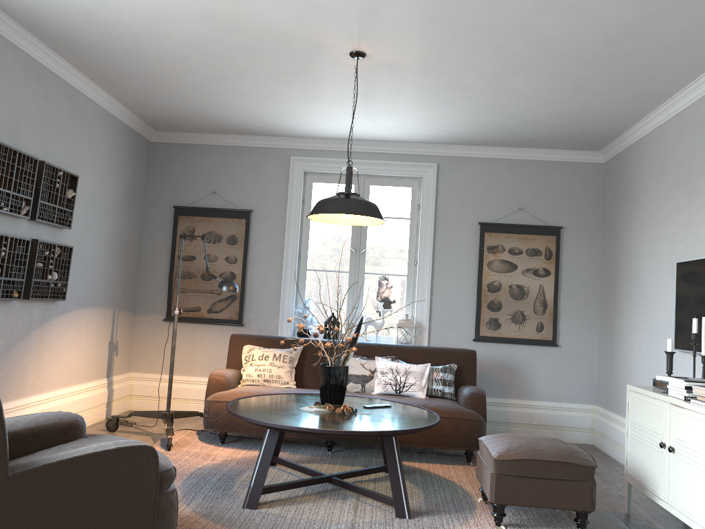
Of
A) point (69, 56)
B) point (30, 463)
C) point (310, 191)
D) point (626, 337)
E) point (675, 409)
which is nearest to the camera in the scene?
point (30, 463)

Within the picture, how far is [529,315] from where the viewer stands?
5.75m

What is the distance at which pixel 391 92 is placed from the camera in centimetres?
458

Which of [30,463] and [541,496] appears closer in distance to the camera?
[30,463]

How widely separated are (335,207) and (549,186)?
119 inches

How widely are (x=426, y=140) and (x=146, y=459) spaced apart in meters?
4.20

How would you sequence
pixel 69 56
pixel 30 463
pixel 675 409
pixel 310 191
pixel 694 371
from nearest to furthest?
pixel 30 463 < pixel 675 409 < pixel 694 371 < pixel 69 56 < pixel 310 191

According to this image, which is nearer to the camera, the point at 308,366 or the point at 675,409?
the point at 675,409

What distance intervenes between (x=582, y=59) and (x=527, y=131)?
154 centimetres

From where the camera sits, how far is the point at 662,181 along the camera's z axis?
4.58m

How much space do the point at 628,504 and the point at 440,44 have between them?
2979 mm

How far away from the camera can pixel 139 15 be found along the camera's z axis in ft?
11.7

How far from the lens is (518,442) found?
333cm

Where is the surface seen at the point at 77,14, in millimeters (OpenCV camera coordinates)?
(-1625, -1451, 3608)

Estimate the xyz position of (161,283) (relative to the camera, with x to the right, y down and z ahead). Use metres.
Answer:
(-1.88, 0.23, 6.01)

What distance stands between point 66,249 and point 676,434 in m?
4.12

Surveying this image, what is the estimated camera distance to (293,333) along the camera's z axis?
5.96 metres

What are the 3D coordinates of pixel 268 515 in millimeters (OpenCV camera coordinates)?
(-436, 1328, 3181)

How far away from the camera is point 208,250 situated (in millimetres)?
5973

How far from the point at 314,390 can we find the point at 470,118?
101 inches

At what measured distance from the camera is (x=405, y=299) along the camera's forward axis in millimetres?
5907

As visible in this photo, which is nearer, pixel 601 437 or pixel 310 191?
pixel 601 437

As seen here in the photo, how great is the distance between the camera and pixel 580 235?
5.83m
